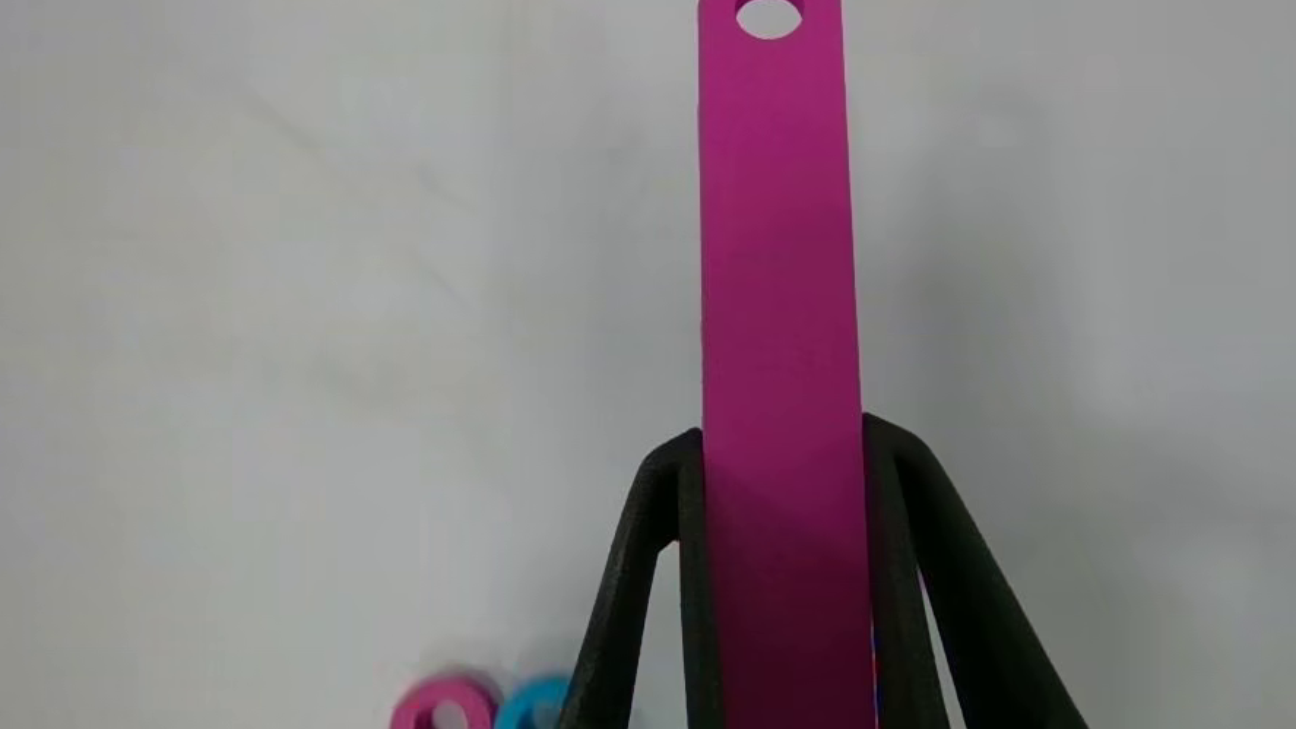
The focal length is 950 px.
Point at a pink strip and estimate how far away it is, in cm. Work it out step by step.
Position in the image: (779, 326)
Endpoints: (703, 443), (862, 434)
Apparent span = √((862 - 703)² + (443 - 434)²) = 159 px
Physical span ≈ 2.0 cm
Distance = focal length · physical span / apparent span = 950 · 2.0 / 159 = 11.9 cm
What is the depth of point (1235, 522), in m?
0.172
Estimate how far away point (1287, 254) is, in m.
0.181
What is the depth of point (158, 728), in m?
0.168
